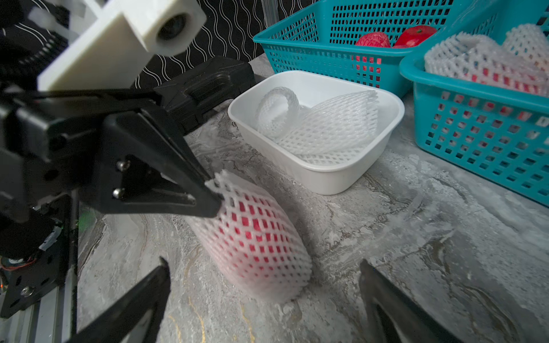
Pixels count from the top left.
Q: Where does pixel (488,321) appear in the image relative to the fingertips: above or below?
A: Below
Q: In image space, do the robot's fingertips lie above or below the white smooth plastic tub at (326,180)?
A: Below
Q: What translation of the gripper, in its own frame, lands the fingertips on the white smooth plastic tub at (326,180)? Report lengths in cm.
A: Right 6.6 cm, down 2.0 cm and forward 12.5 cm
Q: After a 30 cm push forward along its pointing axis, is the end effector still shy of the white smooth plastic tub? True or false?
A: False
